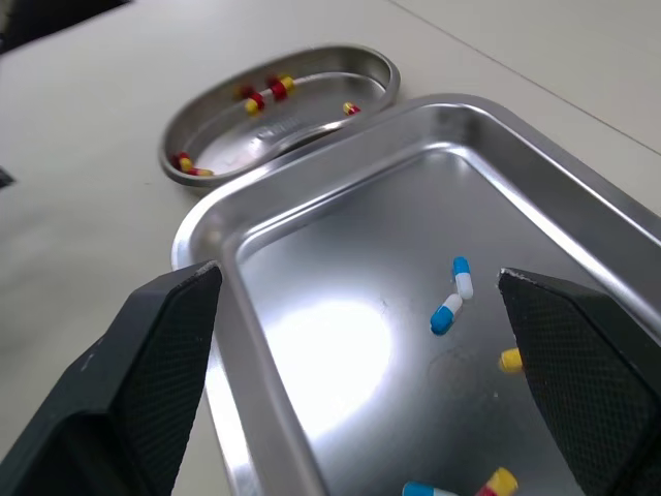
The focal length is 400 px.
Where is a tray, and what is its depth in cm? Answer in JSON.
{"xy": [228, 140], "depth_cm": 32.1}
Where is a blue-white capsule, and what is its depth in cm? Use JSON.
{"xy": [460, 266], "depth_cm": 21.4}
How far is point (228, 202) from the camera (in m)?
0.24
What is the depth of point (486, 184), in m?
0.25
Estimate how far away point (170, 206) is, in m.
0.29
